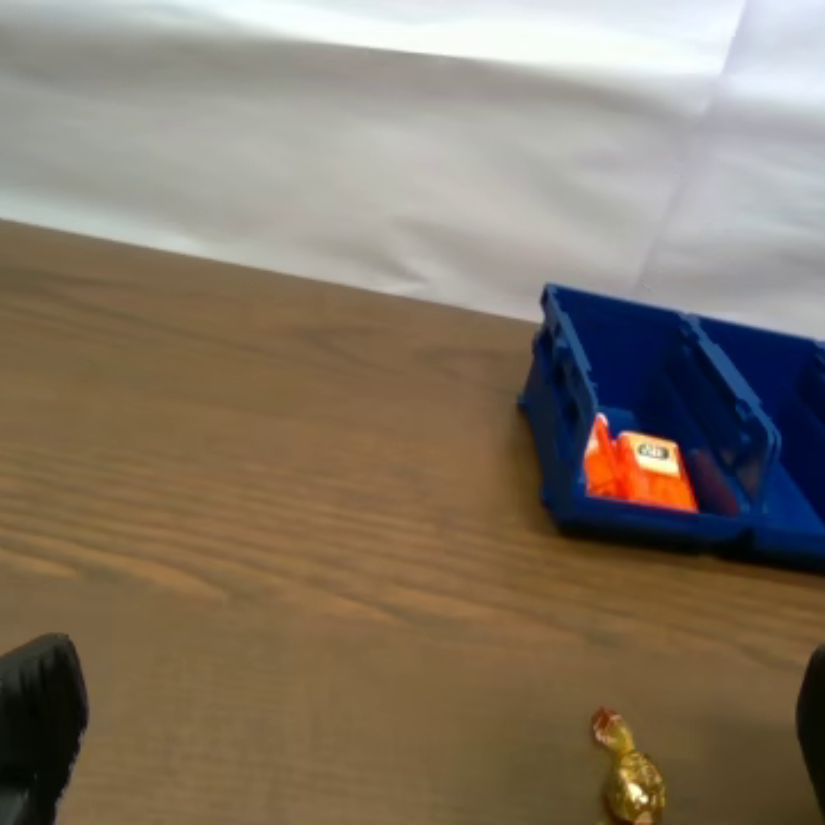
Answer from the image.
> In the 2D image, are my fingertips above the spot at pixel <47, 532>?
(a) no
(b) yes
(a)
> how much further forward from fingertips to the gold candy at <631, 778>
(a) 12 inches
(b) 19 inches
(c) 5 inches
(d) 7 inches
(c)
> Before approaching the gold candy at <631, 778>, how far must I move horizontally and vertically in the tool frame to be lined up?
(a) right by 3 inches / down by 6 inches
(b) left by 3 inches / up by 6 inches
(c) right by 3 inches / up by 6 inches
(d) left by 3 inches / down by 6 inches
(a)
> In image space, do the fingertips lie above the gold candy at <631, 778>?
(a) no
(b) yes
(b)
